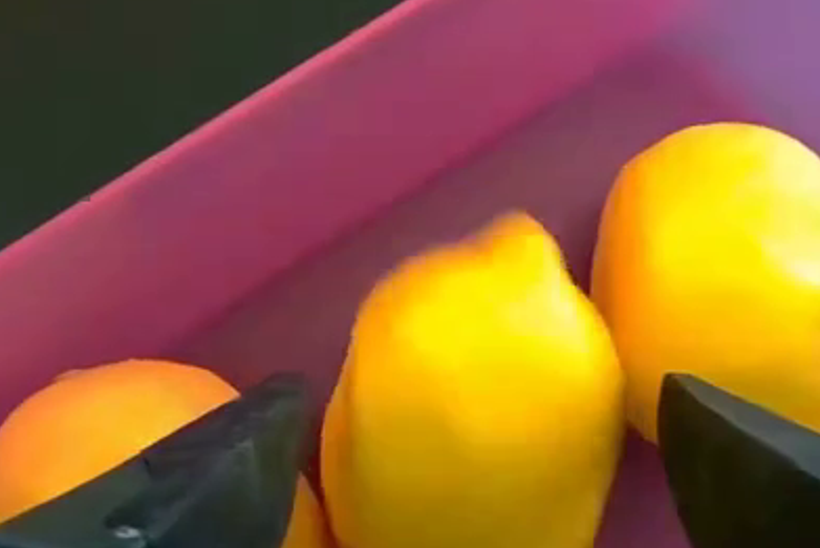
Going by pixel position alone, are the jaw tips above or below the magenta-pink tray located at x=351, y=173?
Below.
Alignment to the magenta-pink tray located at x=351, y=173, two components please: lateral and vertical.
2.0 cm to the left, 2.9 cm up.
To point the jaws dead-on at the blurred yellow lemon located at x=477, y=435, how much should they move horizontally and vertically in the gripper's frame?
0.2 cm to the right, 0.2 cm down.
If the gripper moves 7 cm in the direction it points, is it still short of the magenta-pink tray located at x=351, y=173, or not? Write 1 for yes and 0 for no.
0
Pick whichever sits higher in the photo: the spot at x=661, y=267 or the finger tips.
The spot at x=661, y=267.
